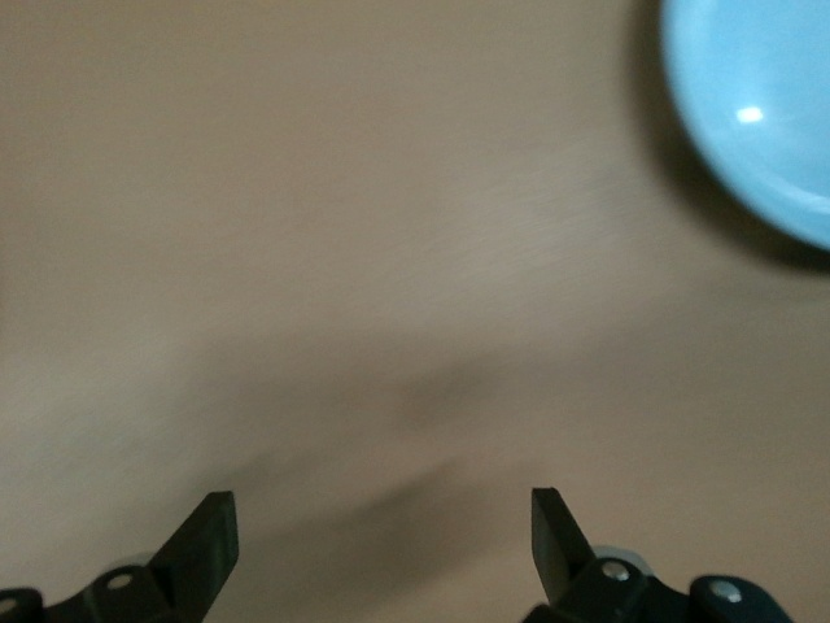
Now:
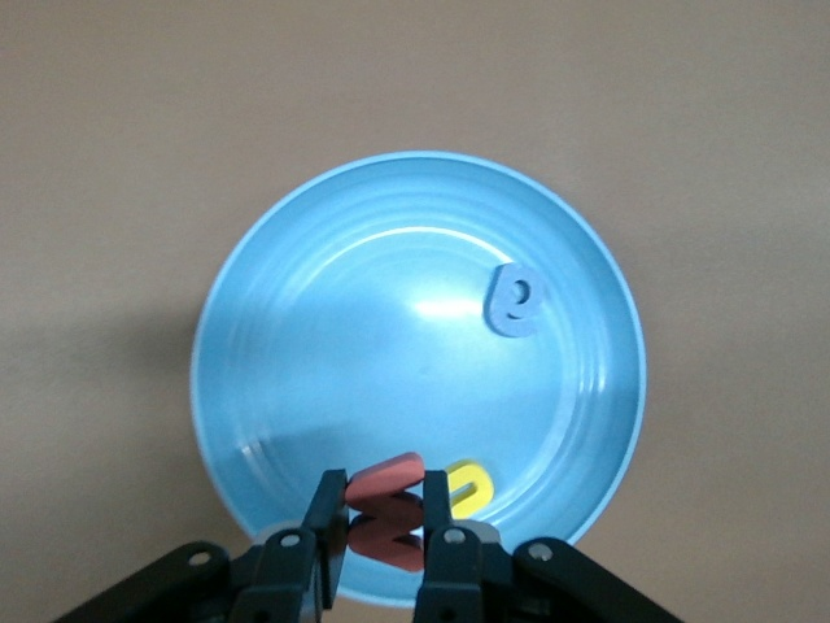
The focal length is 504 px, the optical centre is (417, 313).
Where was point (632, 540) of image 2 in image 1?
out of view
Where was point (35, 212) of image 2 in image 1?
out of view
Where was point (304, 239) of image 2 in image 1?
out of view
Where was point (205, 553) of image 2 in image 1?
on the gripper
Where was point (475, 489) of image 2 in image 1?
out of view
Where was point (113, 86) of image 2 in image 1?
out of view
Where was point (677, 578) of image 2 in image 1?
out of view
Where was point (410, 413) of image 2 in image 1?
out of view
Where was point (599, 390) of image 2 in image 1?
out of view
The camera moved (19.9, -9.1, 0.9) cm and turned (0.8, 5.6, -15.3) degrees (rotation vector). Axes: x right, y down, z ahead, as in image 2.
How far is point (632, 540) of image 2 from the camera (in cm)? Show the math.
Match in image 1: out of view, so can't triangulate
Depth ≈ 25.2 cm
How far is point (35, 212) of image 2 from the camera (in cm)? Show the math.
Match in image 1: out of view, so can't triangulate
Depth ≈ 22.3 cm
